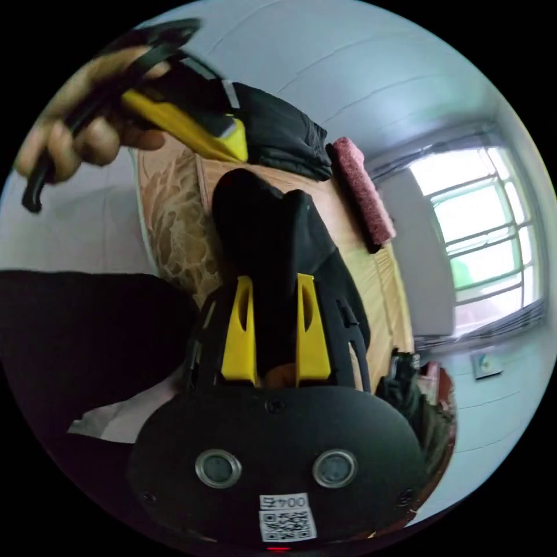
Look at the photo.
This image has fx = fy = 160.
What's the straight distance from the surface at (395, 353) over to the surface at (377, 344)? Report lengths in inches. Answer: About 10.8 in
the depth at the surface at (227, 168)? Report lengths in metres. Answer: About 0.230 m
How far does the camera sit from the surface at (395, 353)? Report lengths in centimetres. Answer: About 66.3 cm
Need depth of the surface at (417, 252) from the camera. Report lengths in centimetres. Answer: About 155.6 cm
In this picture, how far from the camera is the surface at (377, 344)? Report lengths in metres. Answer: About 0.540 m
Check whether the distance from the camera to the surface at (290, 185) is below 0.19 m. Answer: No
